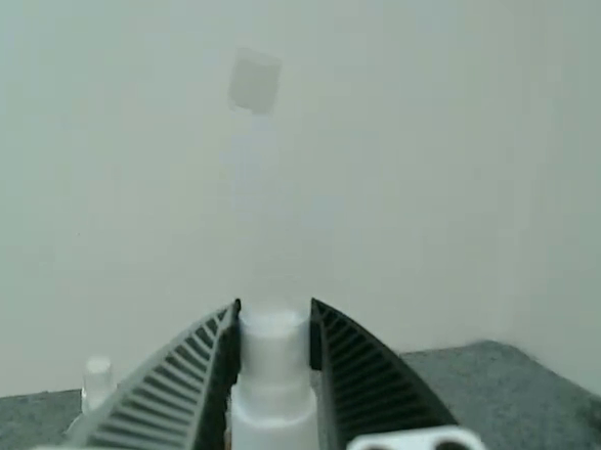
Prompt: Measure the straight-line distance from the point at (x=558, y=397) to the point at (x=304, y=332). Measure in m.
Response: 0.546

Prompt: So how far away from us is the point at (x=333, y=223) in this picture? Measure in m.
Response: 0.588

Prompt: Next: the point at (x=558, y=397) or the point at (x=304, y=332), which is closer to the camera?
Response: point at (x=304, y=332)

